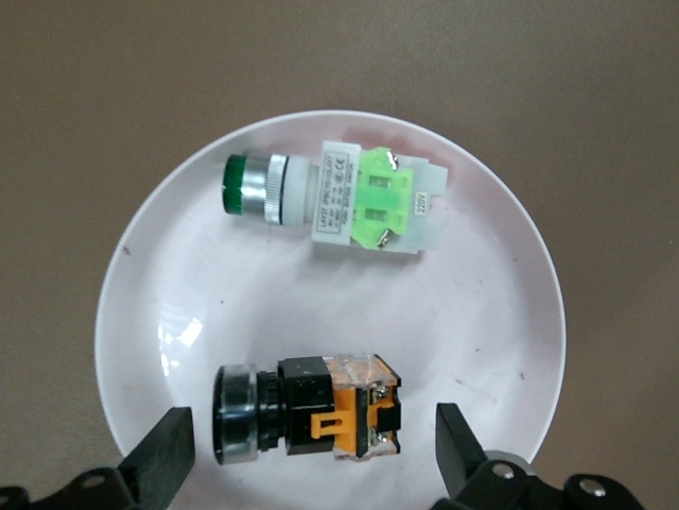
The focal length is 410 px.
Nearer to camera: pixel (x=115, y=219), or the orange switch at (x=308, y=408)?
the orange switch at (x=308, y=408)
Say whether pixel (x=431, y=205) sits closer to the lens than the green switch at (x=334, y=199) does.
no
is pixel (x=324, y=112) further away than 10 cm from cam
yes
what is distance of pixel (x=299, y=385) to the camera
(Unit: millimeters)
approximately 147 mm
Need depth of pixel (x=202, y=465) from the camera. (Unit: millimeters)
approximately 174 mm
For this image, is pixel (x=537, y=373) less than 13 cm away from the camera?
no
